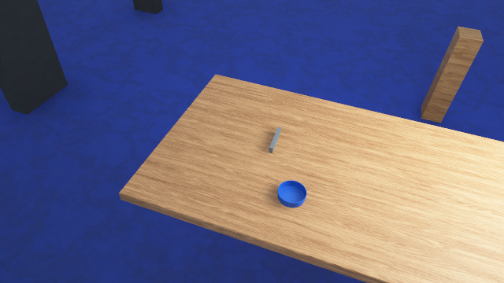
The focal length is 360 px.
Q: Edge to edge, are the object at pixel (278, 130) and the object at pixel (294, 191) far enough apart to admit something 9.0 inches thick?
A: No.
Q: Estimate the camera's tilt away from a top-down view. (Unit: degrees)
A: 47
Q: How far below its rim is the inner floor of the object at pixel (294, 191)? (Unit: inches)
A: 0.8
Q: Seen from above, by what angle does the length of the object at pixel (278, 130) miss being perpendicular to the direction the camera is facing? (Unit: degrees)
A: 72
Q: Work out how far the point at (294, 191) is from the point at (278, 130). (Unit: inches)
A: 9.0
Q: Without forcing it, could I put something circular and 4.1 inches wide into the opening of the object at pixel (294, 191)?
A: No.
